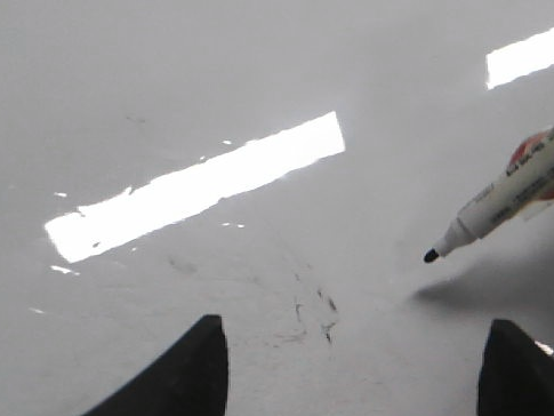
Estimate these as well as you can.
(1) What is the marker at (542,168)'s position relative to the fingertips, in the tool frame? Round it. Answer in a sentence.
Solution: To land the fingertips on the marker at (542,168), translate the gripper 7 centimeters to the right, 1 centimeter up and 11 centimeters forward.
